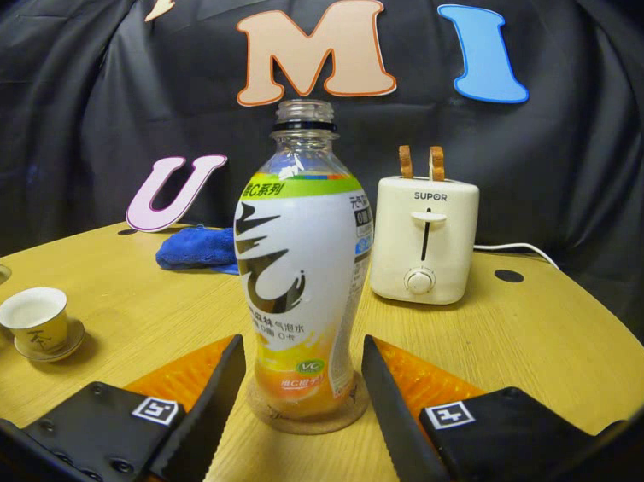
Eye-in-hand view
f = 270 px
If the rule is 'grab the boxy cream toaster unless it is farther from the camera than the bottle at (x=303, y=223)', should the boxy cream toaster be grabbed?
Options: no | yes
no
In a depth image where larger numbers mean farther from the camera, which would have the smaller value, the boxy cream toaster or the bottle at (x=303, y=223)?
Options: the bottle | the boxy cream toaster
the bottle
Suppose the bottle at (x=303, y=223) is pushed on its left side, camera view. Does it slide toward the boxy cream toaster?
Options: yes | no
yes
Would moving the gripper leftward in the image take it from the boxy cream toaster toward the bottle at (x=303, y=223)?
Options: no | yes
yes
